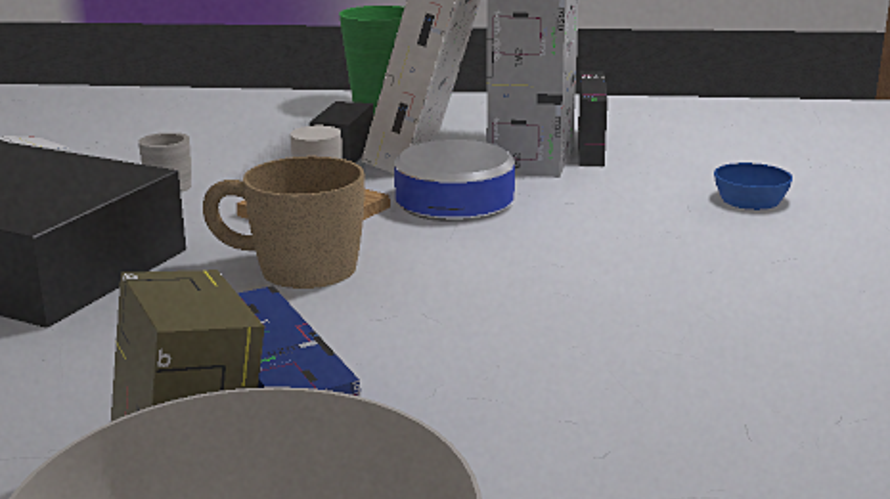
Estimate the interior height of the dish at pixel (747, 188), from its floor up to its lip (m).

0.015 meters

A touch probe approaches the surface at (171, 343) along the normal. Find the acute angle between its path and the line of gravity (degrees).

90°

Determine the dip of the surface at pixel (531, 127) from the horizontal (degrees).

90°

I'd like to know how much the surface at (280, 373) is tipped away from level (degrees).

0°

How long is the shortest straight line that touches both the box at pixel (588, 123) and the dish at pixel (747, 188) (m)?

0.094 meters

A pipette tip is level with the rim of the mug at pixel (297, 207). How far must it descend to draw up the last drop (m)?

0.059 meters

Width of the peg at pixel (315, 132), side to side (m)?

0.035 meters

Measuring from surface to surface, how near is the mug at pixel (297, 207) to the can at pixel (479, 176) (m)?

0.071 meters

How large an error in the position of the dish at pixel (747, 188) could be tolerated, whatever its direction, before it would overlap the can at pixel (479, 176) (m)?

0.142 meters

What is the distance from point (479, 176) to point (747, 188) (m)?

0.185 meters

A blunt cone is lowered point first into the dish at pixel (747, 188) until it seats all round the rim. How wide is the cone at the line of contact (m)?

0.050 meters

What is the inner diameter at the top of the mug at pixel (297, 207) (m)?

0.068 meters

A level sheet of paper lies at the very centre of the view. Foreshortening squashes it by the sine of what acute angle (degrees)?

23°

